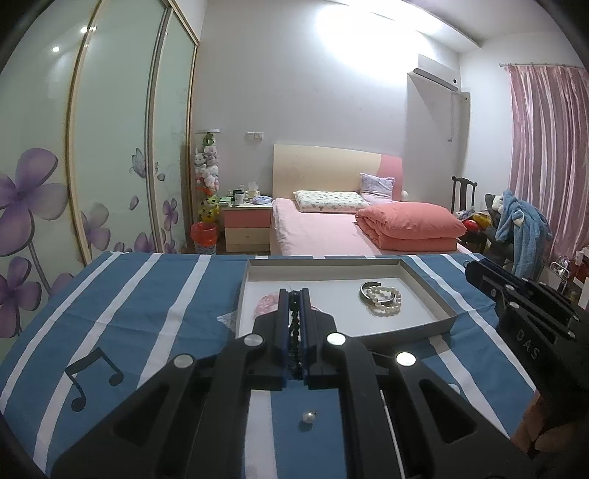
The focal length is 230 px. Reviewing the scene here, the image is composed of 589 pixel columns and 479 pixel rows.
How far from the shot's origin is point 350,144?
2.215m

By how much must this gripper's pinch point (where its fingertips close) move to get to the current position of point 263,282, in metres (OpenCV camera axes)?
(-0.056, 0.041, 0.277)

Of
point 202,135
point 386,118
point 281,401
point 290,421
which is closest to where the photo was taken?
point 290,421

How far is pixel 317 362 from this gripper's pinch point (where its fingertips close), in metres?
0.065

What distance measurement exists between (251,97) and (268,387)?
2409 mm

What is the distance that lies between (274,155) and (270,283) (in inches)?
76.74

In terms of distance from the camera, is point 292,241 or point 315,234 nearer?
point 292,241

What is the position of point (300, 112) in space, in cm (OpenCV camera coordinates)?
(6.7, -129.0, 204.0)

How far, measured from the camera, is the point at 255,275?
1.353 feet

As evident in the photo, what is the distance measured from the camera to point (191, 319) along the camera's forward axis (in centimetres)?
29.7

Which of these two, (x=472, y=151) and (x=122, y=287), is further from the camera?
(x=472, y=151)

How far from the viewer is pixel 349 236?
147.6cm

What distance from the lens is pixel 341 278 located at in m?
0.428

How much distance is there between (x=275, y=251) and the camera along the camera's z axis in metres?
1.631

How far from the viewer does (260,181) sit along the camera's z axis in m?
2.245

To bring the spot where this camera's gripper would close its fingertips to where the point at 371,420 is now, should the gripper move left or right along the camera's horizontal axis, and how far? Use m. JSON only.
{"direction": "right", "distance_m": 0.019}

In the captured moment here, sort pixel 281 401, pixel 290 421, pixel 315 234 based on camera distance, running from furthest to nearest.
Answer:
pixel 315 234 > pixel 281 401 > pixel 290 421

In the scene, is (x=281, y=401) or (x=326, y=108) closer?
(x=281, y=401)

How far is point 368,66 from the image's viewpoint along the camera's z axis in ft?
6.201

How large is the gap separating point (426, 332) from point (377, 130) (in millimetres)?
2467

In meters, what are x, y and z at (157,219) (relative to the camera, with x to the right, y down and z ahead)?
(-0.985, -0.154, 1.421)

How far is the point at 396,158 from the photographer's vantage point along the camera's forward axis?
226.8 cm

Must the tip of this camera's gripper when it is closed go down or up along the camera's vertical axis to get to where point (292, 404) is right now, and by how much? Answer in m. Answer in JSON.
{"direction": "down", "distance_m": 0.135}

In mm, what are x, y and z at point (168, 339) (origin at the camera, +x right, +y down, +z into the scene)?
(-170, 134, 252)

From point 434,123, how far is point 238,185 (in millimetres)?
2559

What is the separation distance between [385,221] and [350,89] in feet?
5.467

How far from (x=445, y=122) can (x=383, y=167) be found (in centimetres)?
130.3
